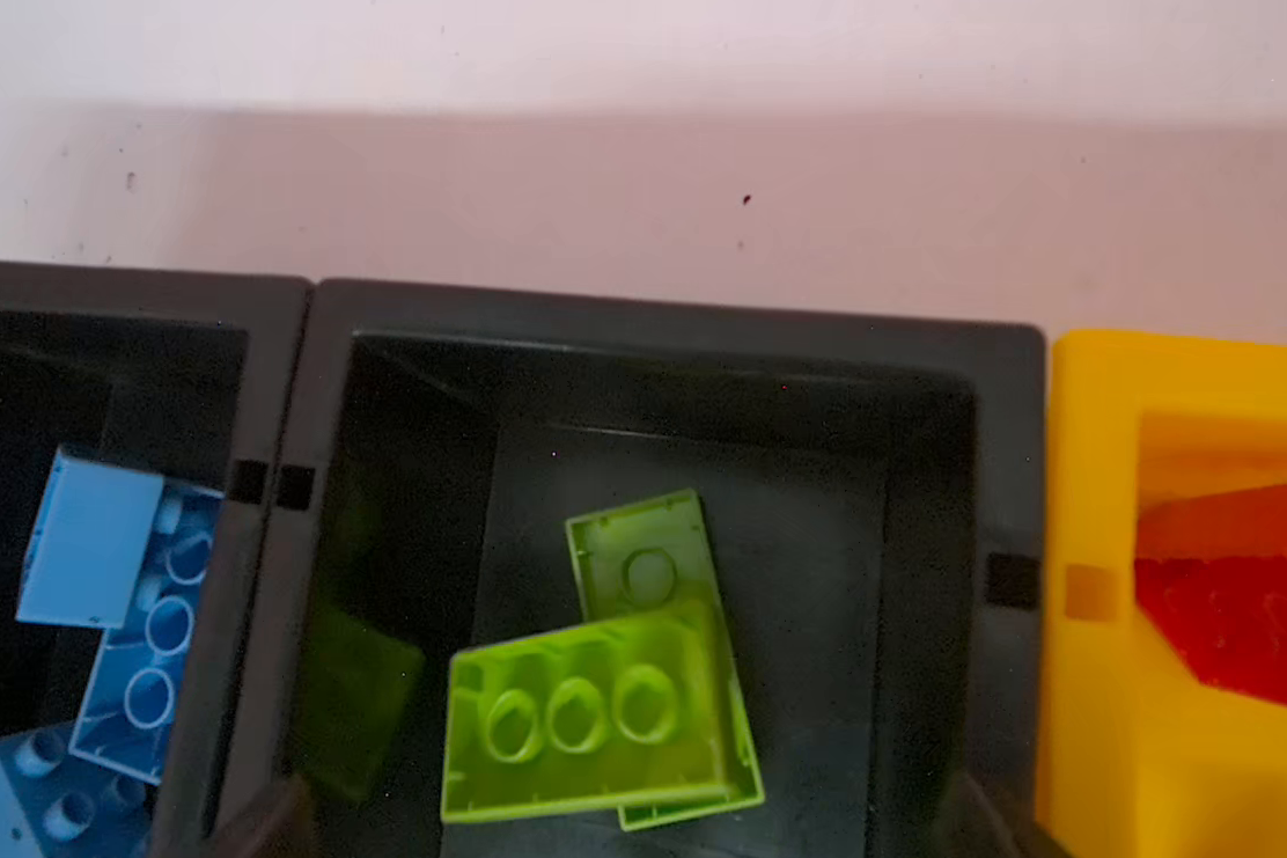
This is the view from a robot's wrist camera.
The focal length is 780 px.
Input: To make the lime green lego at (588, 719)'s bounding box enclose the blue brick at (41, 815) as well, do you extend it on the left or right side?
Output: Left
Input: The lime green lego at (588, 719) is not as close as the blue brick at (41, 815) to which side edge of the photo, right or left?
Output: Left
